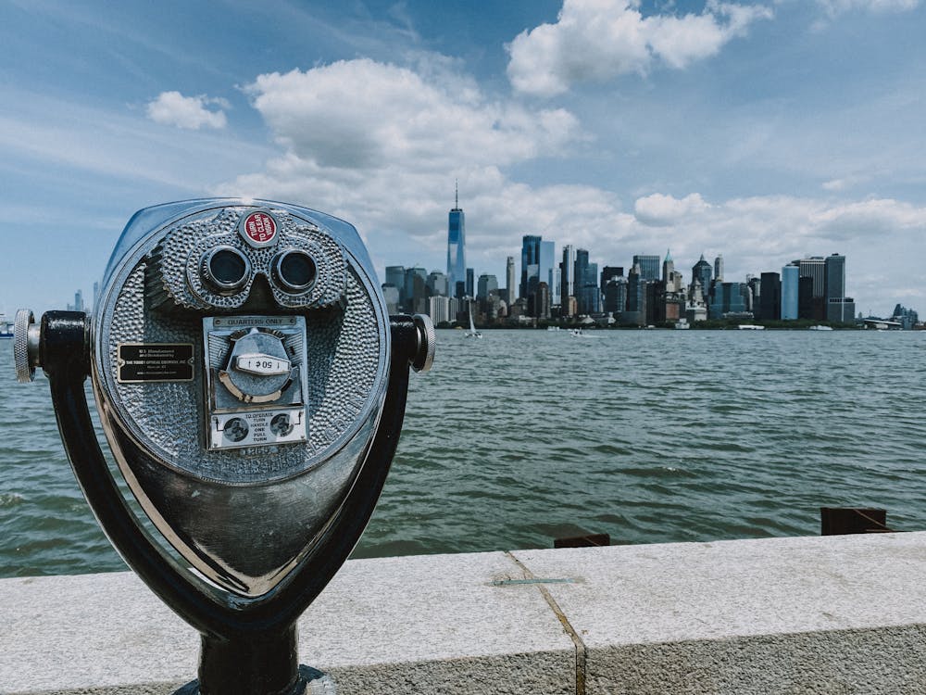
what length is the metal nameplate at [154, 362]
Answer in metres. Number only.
0.10
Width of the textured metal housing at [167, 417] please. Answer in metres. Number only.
0.39
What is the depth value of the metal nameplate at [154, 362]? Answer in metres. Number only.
1.38
